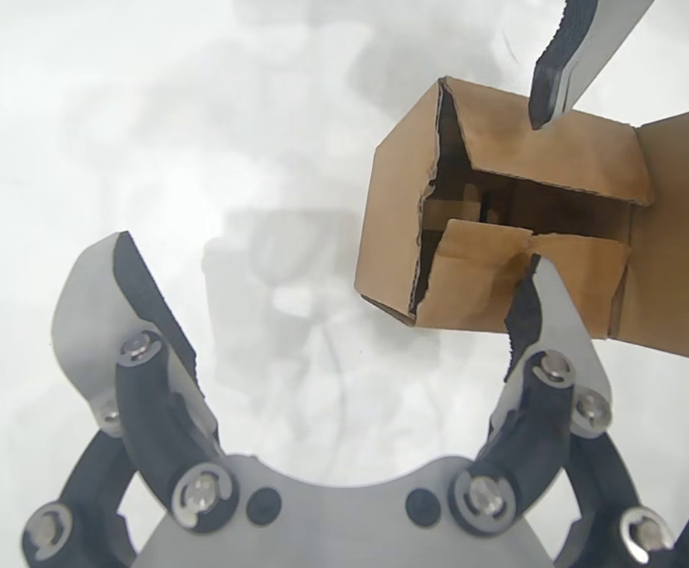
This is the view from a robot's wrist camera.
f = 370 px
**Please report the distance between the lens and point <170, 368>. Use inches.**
Approximately 2.9 inches.

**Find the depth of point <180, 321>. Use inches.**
Approximately 7.2 inches.

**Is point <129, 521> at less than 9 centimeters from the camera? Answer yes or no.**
No.

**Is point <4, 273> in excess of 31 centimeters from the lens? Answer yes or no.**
No.

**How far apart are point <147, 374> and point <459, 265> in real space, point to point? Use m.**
Approximately 0.092 meters.

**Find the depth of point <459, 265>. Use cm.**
Approximately 12.0 centimeters.

